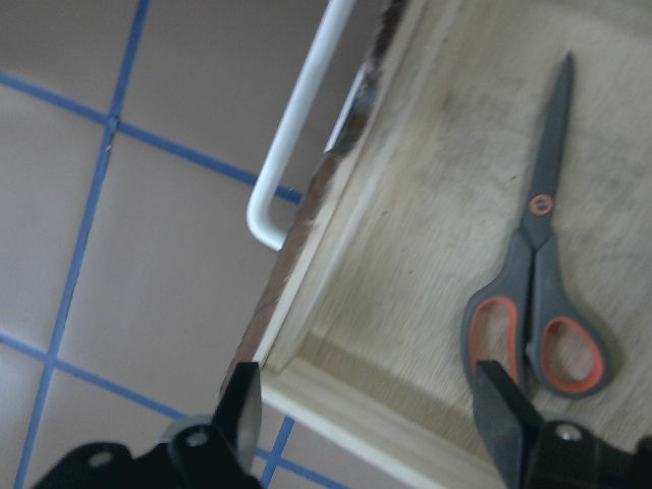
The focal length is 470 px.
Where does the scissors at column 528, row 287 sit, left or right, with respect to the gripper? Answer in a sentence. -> The scissors at column 528, row 287 is positioned to the gripper's right.
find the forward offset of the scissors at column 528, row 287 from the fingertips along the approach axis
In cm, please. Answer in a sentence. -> Depth-wise, along the approach, the scissors at column 528, row 287 lies in front of the fingers by 9.4 cm.
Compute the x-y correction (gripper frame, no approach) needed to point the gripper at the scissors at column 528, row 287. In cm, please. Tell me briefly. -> Shift 9.4 cm right and 2.5 cm up.
